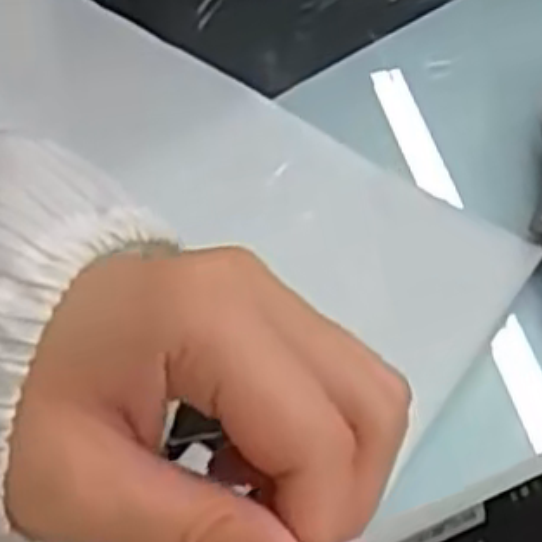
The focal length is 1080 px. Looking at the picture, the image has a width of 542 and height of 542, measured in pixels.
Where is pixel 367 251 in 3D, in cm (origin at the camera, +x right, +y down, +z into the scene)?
(3.3, -0.6, 36.7)

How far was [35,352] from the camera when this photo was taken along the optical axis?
23.0 cm

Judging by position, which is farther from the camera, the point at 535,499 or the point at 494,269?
the point at 494,269

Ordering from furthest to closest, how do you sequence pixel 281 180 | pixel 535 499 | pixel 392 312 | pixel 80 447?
pixel 281 180
pixel 392 312
pixel 80 447
pixel 535 499

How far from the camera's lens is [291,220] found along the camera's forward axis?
0.380 meters

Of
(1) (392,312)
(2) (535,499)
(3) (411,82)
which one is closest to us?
(2) (535,499)

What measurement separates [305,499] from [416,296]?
14.4 centimetres

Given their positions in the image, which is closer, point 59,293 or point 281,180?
point 59,293

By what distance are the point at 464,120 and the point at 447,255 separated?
0.783 ft

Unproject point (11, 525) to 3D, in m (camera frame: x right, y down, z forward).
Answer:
(-0.053, 0.051, 0.237)

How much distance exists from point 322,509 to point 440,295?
0.475 feet

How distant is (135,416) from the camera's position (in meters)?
0.232

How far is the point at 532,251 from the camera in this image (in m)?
0.366

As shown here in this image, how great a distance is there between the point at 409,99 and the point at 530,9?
0.082 m

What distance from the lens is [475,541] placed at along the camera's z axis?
0.208 metres

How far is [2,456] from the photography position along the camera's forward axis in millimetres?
230

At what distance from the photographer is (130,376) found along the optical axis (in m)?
0.228

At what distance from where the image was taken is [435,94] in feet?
1.854

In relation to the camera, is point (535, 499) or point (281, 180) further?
point (281, 180)

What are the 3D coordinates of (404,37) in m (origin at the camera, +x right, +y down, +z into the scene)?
(0.066, -0.116, 0.528)

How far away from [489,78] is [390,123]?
0.060 meters

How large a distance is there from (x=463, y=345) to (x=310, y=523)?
13.8 centimetres

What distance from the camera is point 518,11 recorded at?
52.2 centimetres
